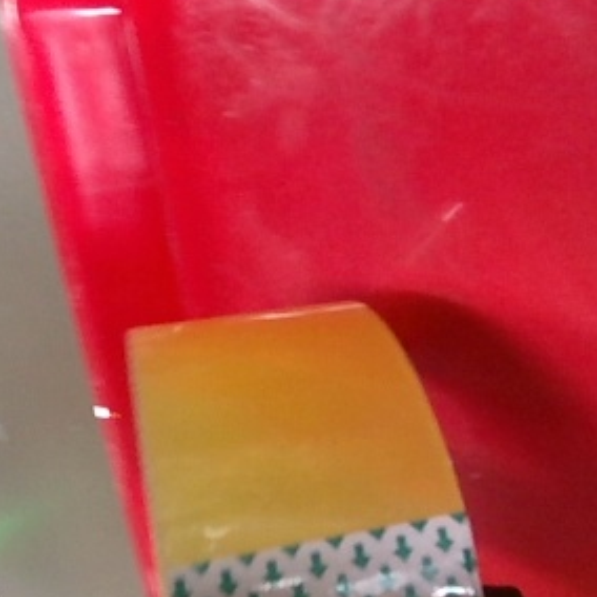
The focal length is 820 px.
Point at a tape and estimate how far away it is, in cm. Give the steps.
Position in the image: (295, 474)
Edge pixels: (165, 589), (472, 541)
Size in the image = sqrt((472 - 165)^2 + (589 - 541)^2) = 311 px
Actual size: about 4.9 cm
Distance = focal length * actual size / size in the image = 820 * 4.9 / 311 = 12.9 cm
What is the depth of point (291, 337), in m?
0.160
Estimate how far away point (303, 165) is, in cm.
20.0
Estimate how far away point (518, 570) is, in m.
0.189
